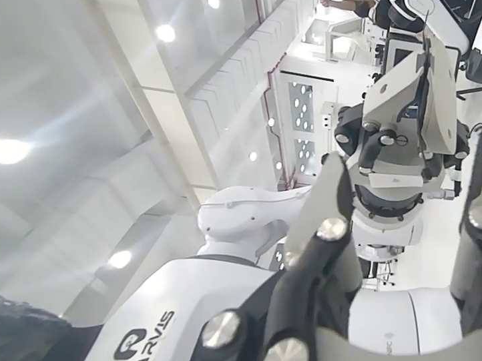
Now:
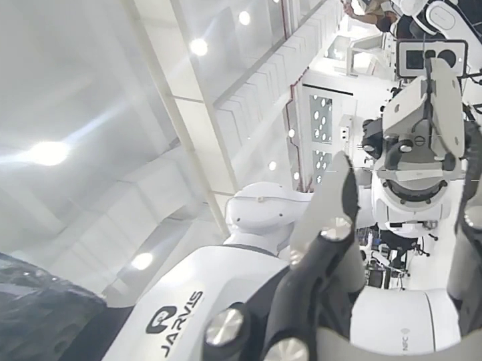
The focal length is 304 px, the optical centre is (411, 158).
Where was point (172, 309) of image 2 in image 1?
[141, 333]
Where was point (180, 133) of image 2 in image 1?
[151, 125]
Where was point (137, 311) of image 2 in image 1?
[106, 331]
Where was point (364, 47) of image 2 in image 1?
[343, 31]
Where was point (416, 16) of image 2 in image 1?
[395, 1]
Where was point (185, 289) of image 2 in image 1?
[156, 309]
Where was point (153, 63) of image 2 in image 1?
[116, 52]
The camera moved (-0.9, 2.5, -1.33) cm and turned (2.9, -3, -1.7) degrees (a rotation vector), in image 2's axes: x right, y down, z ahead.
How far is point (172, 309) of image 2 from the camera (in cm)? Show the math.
Same point in image 1: (141, 333)
Lens distortion: too large to triangulate
Depth by eye: about 36.1 cm
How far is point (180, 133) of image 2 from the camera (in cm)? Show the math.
Same point in image 1: (151, 125)
Lens distortion: too large to triangulate
Depth by eye: about 406.9 cm
